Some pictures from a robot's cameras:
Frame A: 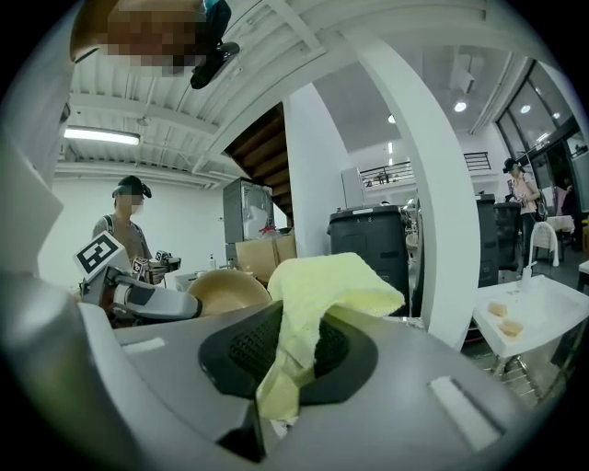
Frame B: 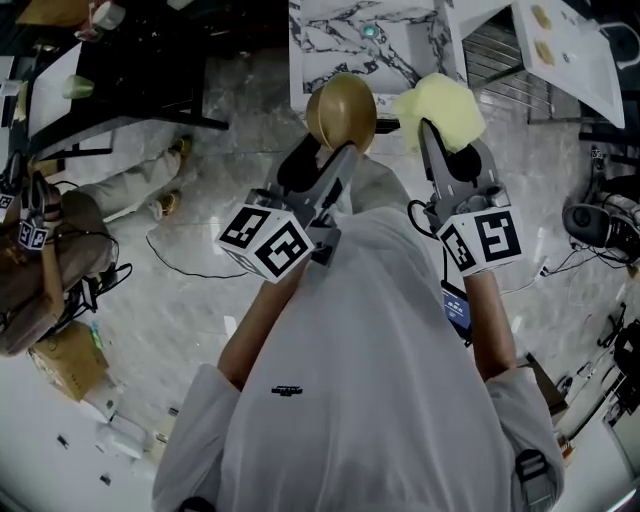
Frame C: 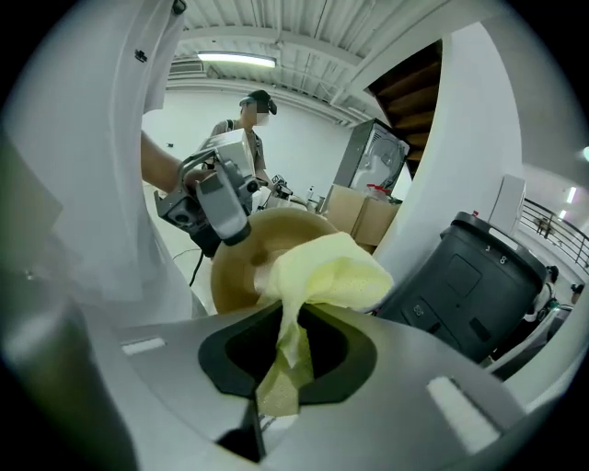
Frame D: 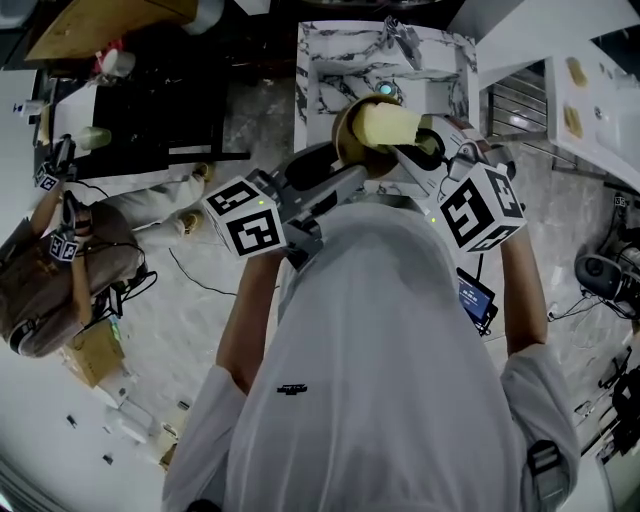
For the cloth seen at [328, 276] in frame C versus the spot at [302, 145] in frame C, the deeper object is the spot at [302, 145] in frame C.
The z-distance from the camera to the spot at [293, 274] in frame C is 0.09 metres.
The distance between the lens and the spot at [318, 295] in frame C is 0.09 metres.
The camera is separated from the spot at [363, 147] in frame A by 4.65 metres.
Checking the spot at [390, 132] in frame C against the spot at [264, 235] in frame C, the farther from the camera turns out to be the spot at [390, 132] in frame C.
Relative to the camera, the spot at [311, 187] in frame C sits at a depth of 1.61 metres.
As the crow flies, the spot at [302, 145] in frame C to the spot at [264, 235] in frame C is 3.24 metres.
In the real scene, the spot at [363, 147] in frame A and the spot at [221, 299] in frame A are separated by 6.34 metres, point to point.
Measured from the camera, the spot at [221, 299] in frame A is 0.18 metres away.
